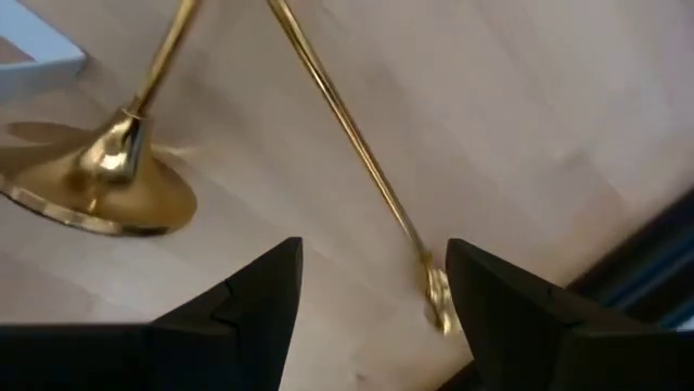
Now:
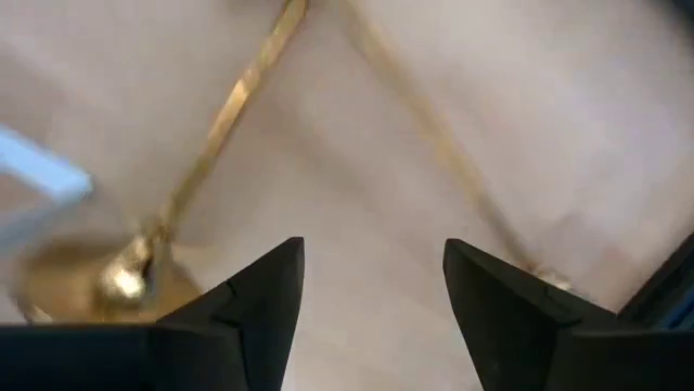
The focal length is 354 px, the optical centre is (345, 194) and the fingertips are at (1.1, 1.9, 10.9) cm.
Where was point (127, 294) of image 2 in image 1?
[109, 167]
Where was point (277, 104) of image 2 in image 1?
out of view
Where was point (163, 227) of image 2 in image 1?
[141, 100]
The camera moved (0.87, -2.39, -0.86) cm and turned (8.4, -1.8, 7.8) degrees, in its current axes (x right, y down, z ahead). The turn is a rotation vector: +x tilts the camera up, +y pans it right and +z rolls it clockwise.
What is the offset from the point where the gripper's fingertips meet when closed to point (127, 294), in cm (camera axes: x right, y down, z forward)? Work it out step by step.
Match in image 1: (109, 167)
Lens distortion: small
With the camera's turn undone = (109, 167) rotated by (-8.4, 1.8, -7.8) degrees = (125, 250)
Disparity in y = 250 - 294 = -44 px
Pixels from centre = 250 - 194 = 56 px
Depth = (focal length · move down - pixels from centre · move ahead) / disparity = (354 · (-2.39) - 56 · (-0.86)) / (-44) = (-846.06 - (-48.16)) / (-44) = -797.9 / (-44) = 18.1 cm
Right of the camera ≈ -11.3 cm
Down from the camera ≈ 5.2 cm
From the fingertips = (right, down, depth) - fingertips = (-11.3, 5.2, 18.1) - (1.1, 1.9, 10.9) = (-12.4, 3.3, 7.2) cm
Between the fingers? no
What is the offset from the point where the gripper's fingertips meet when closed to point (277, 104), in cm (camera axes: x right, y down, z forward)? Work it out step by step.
Match in image 1: out of view, so can't triangulate
Estimated depth ≈ 16.0 cm
Right of the camera = (x - centre x) · depth / focal length = (277 - 345) · 16.0 / 354 = -3.1 cm
Down from the camera = (y - centre y) · depth / focal length = (104 - 194) · 16.0 / 354 = -4.1 cm
From the fingertips = (right, down, depth) - fingertips = (-3.1, -4.1, 16.0) - (1.1, 1.9, 10.9) = (-4.2, -6.0, 5.1) cm
Between the fingers? no
